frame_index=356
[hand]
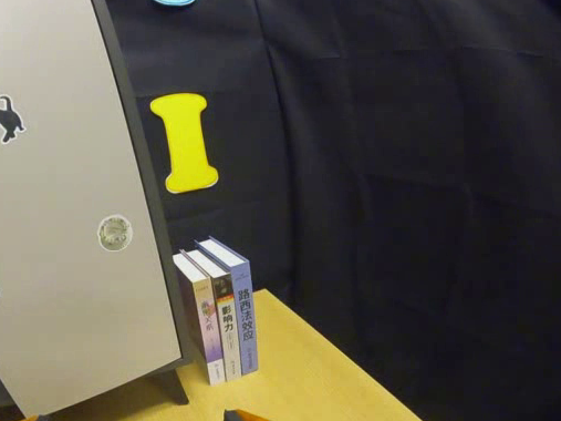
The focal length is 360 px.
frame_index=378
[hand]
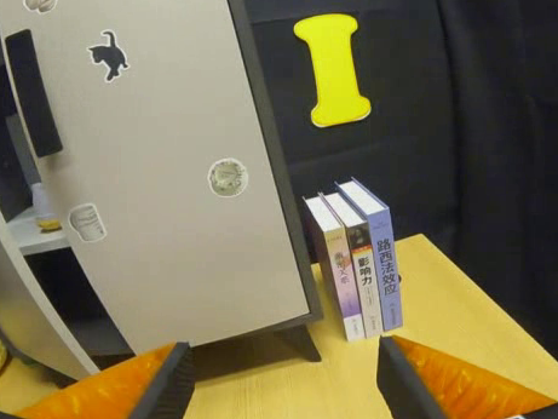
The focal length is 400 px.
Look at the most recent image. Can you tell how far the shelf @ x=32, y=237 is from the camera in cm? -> 46
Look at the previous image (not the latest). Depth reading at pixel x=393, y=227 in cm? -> 92
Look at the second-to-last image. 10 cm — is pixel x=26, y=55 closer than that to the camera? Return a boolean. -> false
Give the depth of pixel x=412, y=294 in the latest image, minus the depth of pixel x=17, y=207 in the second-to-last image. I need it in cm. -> 38
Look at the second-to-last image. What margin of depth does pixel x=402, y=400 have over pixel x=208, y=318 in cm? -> 37
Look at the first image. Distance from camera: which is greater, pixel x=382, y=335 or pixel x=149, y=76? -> pixel x=382, y=335
